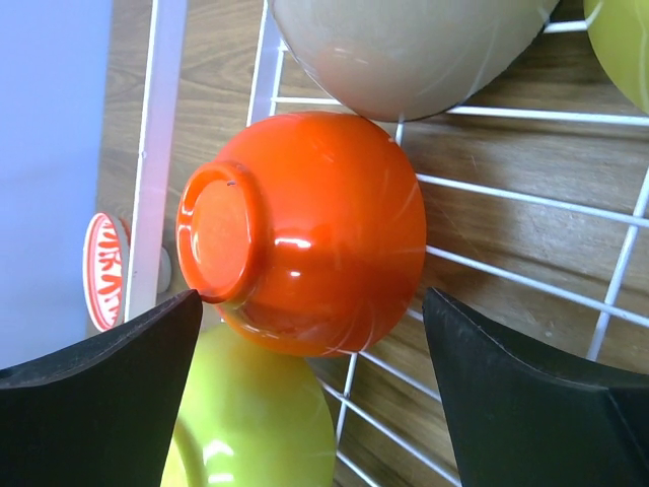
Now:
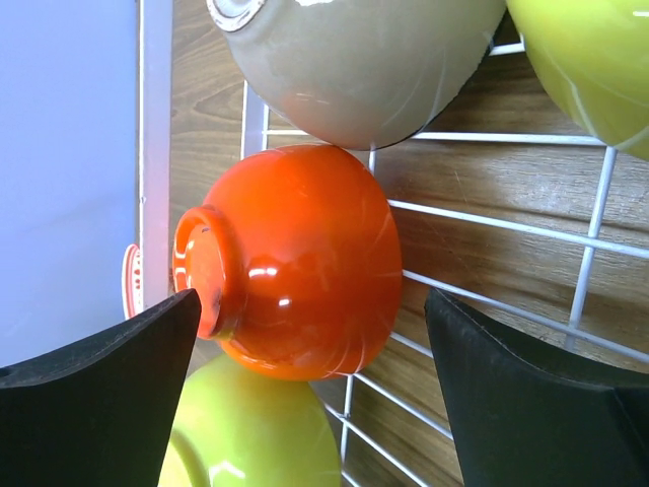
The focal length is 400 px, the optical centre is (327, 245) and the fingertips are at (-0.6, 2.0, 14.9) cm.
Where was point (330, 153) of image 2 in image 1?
[355, 122]
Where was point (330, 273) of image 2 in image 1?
[356, 243]
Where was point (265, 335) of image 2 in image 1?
[277, 304]
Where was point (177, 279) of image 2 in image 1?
[180, 237]
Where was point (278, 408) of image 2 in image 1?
[272, 384]
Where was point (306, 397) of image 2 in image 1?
[302, 374]
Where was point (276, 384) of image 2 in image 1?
[273, 357]
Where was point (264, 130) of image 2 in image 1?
[273, 96]
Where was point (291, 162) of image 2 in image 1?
[317, 127]
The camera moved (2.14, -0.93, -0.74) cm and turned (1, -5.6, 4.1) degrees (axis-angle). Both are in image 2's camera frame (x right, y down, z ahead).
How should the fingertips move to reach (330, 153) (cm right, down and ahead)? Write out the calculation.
Match in image 1: (355, 122)
Lens distortion: small
Without the rotation = (355, 122) rotated by (-1, 5.6, -4.1) degrees = (386, 125)
Disparity in x = 386 - 330 = 56 px
Pixels from centre = 386 - 327 = 59 px
Depth = (focal length × move right - pixels from centre × move ahead) / disparity = (400 × 2.14 - 59 × (-0.74)) / 56 = (856 - (-43.66)) / 56 = 899.66 / 56 = 16.1 cm
Right of the camera = (x - centre x) × depth / focal length = (330 - 327) × 16.1 / 400 = 0.1 cm
Down from the camera = (y - centre y) × depth / focal length = (153 - 245) × 16.1 / 400 = -3.7 cm
From the fingertips = (right, down, depth) - fingertips = (0.1, -3.7, 16.1) - (-0.6, 2.0, 14.9) = (0.7, -5.7, 1.2) cm
Would the fingertips close on that exact spot? no
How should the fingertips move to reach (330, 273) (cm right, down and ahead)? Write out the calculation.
Match in image 1: (356, 243)
Lens distortion: small
Without the rotation = (356, 243) rotated by (-1, 5.6, -4.1) degrees = (396, 246)
Disparity in x = 396 - 330 = 66 px
Pixels from centre = 396 - 327 = 69 px
Depth = (focal length × move right - pixels from centre × move ahead) / disparity = (400 × 2.14 - 69 × (-0.74)) / 66 = (856 - (-51.06)) / 66 = 907.06 / 66 = 13.7 cm
Right of the camera = (x - centre x) × depth / focal length = (330 - 327) × 13.7 / 400 = 0.1 cm
Down from the camera = (y - centre y) × depth / focal length = (273 - 245) × 13.7 / 400 = 1.0 cm
From the fingertips = (right, down, depth) - fingertips = (0.1, 1.0, 13.7) - (-0.6, 2.0, 14.9) = (0.7, -1.0, -1.2) cm
Would the fingertips close on that exact spot? maybe
